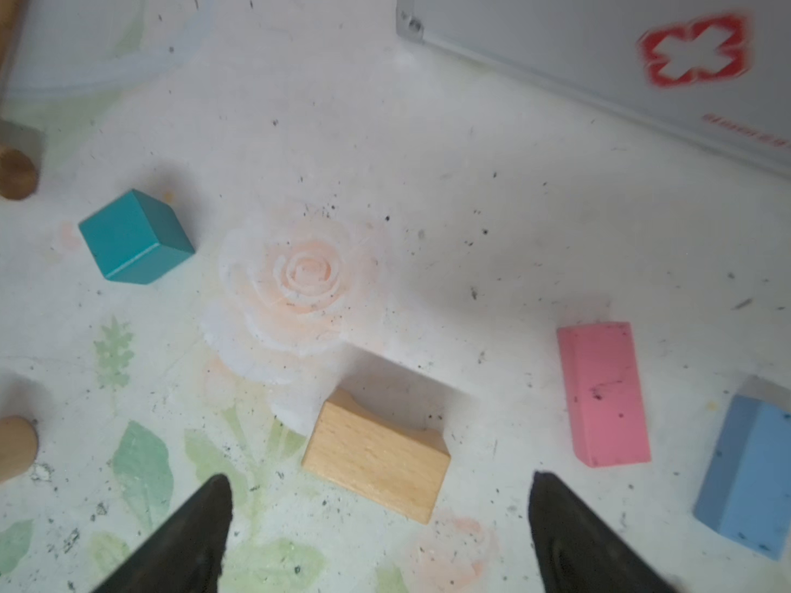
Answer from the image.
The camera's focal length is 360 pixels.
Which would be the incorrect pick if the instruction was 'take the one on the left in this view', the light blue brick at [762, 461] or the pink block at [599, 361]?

The light blue brick.

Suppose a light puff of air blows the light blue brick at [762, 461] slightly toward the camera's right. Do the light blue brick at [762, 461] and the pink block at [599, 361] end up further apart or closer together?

Further apart.

